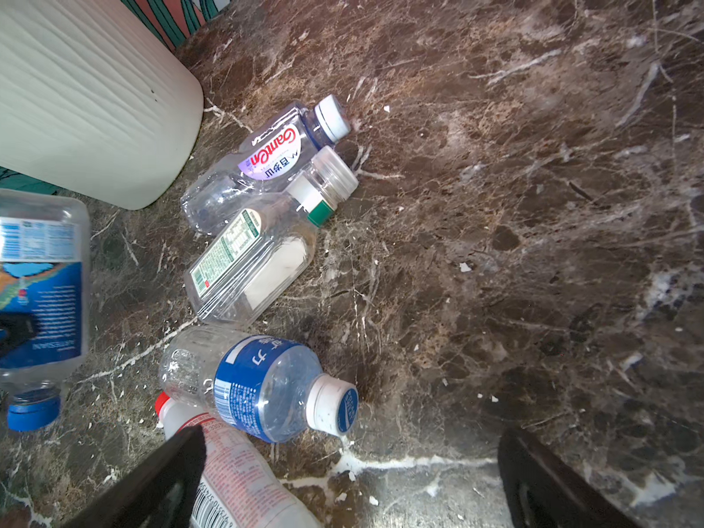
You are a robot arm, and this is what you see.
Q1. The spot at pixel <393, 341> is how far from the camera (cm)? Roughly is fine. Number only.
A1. 21

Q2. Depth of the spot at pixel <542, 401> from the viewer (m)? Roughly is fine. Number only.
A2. 0.17

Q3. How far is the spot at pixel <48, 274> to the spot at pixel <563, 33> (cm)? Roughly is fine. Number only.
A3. 41

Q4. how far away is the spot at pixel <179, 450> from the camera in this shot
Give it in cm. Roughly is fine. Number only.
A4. 8

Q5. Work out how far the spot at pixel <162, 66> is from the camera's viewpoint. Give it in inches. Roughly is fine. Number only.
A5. 15

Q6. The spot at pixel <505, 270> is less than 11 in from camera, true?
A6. Yep

